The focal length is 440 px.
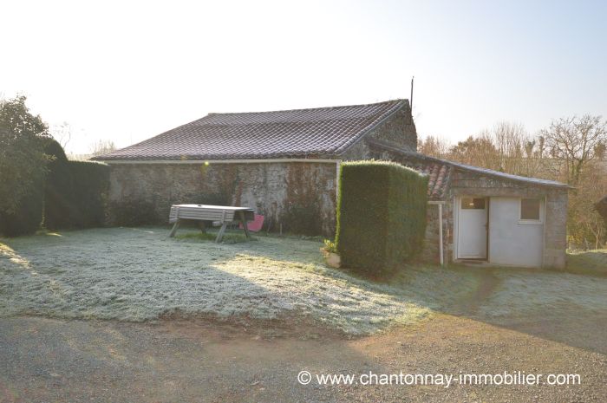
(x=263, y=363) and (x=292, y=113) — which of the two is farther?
(x=292, y=113)

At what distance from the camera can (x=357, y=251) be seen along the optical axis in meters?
9.23

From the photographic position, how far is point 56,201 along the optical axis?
48.3 feet

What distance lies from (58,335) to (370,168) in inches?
251

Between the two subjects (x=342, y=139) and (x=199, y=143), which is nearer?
(x=342, y=139)

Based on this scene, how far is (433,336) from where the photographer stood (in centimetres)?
594

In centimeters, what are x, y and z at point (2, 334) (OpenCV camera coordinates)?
(-340, 151, 491)

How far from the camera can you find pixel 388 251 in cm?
927

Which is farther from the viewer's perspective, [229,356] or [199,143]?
[199,143]

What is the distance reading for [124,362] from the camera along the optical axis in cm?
437

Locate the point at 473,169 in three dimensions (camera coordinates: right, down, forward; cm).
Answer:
(537, -101, 1373)

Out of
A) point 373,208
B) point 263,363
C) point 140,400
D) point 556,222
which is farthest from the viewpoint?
point 556,222

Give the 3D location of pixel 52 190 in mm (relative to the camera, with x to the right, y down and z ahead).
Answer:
(-8433, -379, 14633)

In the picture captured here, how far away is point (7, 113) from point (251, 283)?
27.6ft

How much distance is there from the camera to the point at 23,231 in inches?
505

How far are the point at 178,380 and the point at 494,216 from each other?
12621 mm

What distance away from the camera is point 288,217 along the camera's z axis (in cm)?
1466

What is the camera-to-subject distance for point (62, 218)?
15.0 m

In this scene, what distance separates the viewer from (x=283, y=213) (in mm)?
14742

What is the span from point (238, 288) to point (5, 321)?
303 centimetres

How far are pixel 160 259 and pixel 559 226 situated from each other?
11545 mm

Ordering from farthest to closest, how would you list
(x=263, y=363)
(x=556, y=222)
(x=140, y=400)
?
1. (x=556, y=222)
2. (x=263, y=363)
3. (x=140, y=400)

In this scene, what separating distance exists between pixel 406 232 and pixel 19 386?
8521 mm
